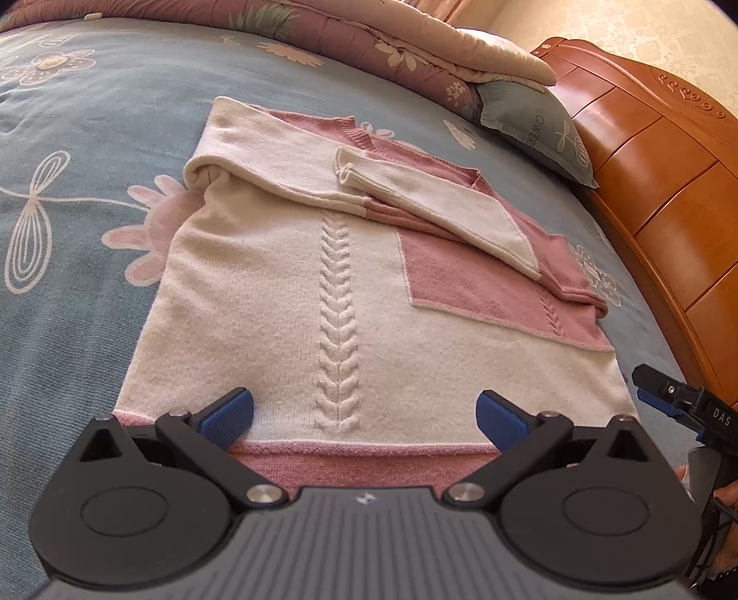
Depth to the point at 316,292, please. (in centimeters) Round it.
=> 20 centimeters
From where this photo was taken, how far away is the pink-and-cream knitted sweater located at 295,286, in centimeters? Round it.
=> 19 centimeters
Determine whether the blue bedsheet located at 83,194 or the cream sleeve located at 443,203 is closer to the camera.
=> The blue bedsheet
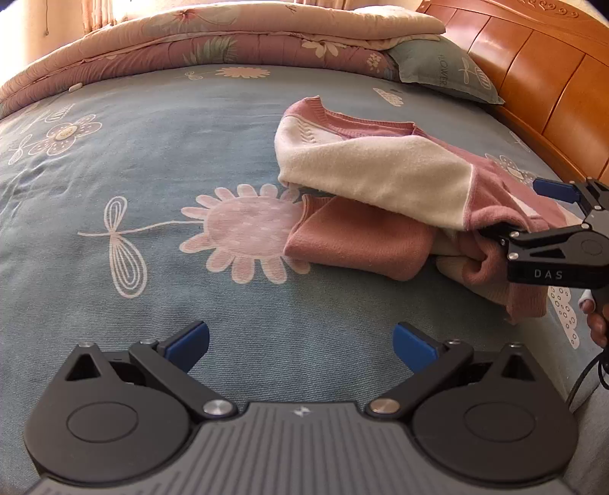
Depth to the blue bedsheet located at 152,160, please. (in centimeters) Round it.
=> 32 centimeters
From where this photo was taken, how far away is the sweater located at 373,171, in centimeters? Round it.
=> 22 centimeters
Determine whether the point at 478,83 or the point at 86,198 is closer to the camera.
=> The point at 86,198
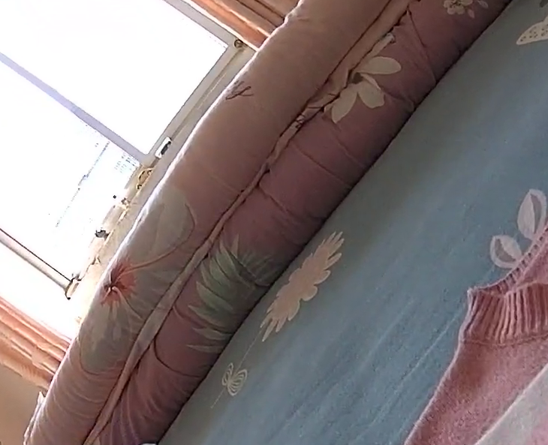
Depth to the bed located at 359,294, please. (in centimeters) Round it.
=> 46 centimeters
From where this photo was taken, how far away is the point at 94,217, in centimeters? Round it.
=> 253 centimeters
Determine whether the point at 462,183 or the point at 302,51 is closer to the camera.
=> The point at 462,183
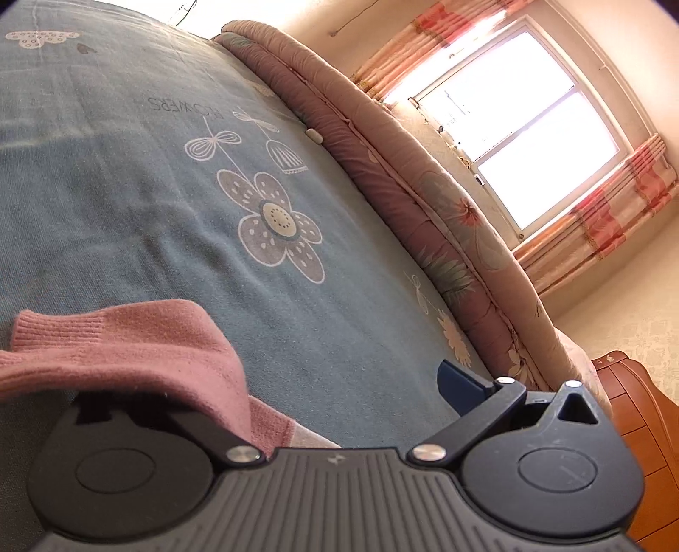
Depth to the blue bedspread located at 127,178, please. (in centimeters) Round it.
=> 21 centimeters
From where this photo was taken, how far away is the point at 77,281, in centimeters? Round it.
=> 14 centimeters
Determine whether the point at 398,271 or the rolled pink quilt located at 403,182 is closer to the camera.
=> The point at 398,271
